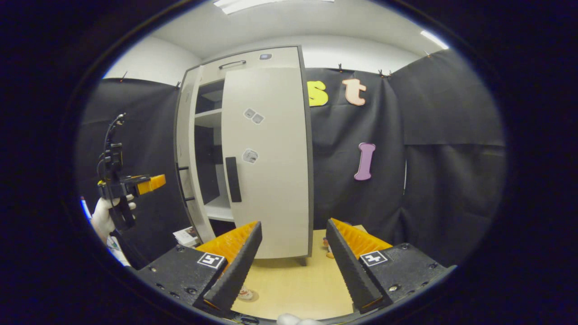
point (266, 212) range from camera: 0.46 meters
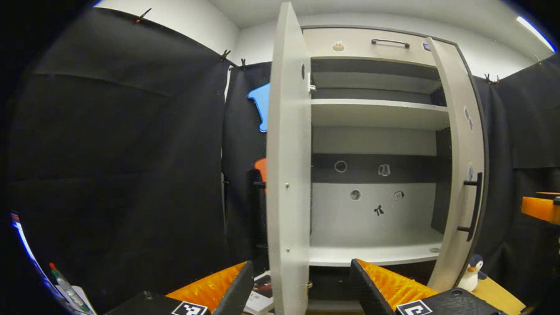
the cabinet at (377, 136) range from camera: 0.66 meters
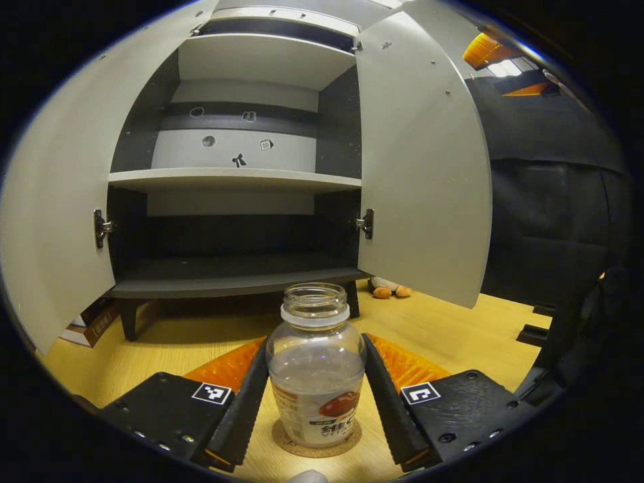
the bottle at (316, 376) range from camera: 0.09 meters
